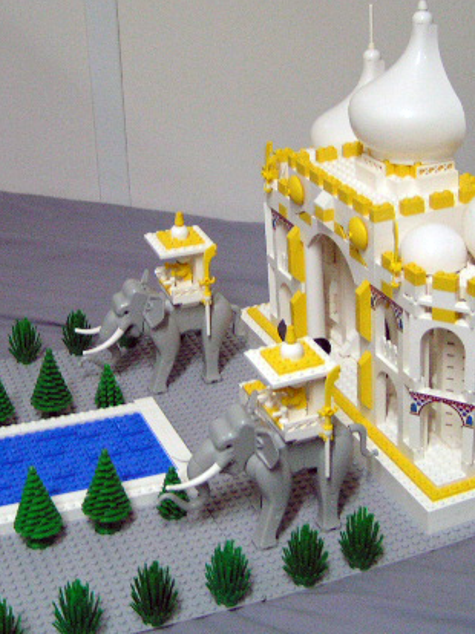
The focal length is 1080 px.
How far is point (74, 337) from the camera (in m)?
1.00
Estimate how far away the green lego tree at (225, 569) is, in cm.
69.0
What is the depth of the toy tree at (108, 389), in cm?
91.3
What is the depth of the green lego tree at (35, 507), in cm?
74.2
